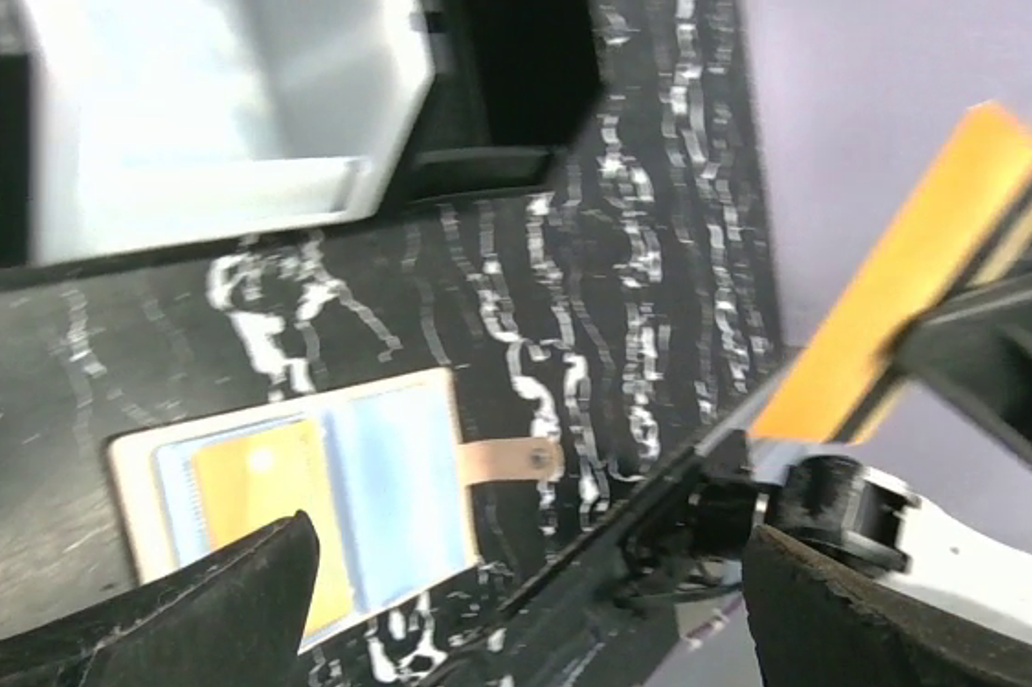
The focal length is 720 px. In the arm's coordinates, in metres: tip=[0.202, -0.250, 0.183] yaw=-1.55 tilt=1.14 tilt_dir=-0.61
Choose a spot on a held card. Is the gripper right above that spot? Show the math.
Held card: at (915, 272)
Spot straight below the gripper: (168, 482)
Gap right in the image ≈ 0.073 m
Gap up in the image ≈ 0.058 m
Image right, in the arm's axes = (cos(yaw), sin(yaw)) = (cos(-1.55), sin(-1.55)) = (0.021, -1.000)
Image up, in the arm's axes = (-sin(yaw), cos(yaw)) = (1.000, 0.021)
Move = gap right · image right + gap up · image up = 0.073 · (0.021, -1.000) + 0.058 · (1.000, 0.021) = (0.060, -0.072) m
Target = tip + move = (0.202, -0.250) + (0.060, -0.072) = (0.262, -0.322) m
Distance to move = √(0.060² + (-0.072)²) = 0.094 m
Lined up (within 0.02 m)? 0.094 ≥ 0.02, so no
